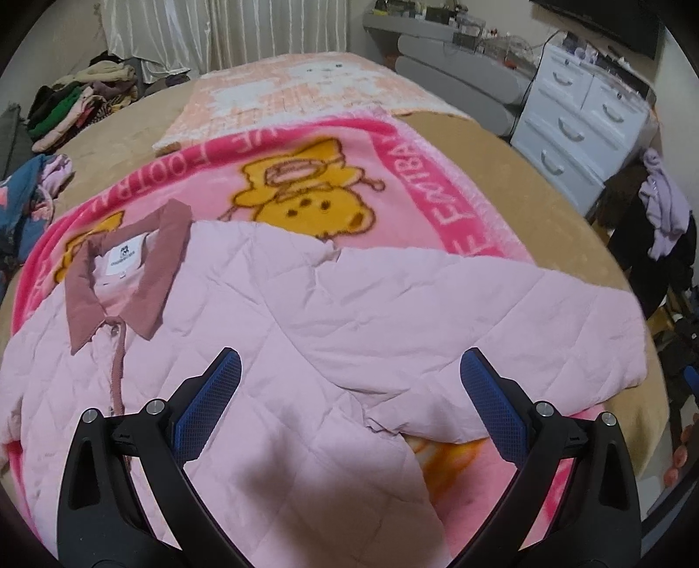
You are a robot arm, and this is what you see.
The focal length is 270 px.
[INFO] camera proximity the pink quilted jacket located at (271, 332) vs the pink cartoon blanket located at (393, 175): pink quilted jacket
[INFO] camera proximity point (520, 338) vs point (231, 458): point (231, 458)
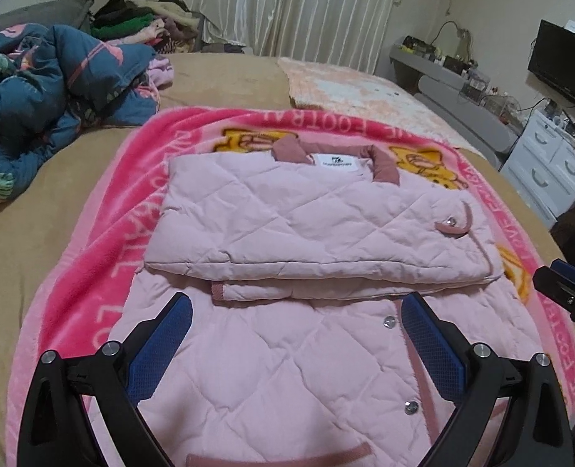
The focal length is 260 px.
[INFO] camera proximity the pink coat located at (316, 227) vs point (224, 53): pink coat located at (316, 227)
[INFO] camera proximity point (453, 301) vs the blanket located at (87, 277): blanket located at (87, 277)
